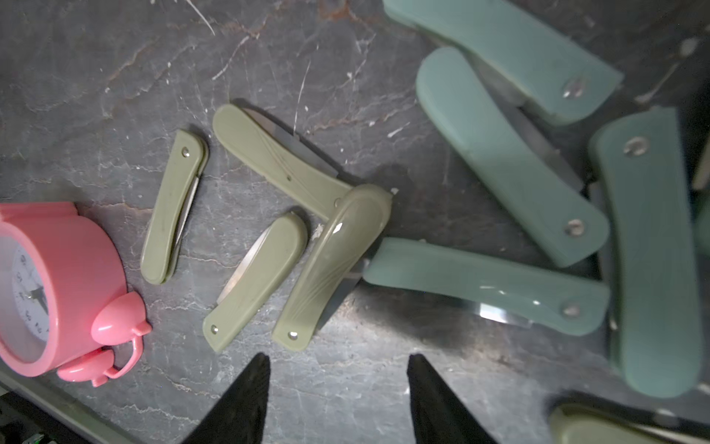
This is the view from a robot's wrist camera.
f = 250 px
Compared with the jaws, the pink alarm clock is off to the left.
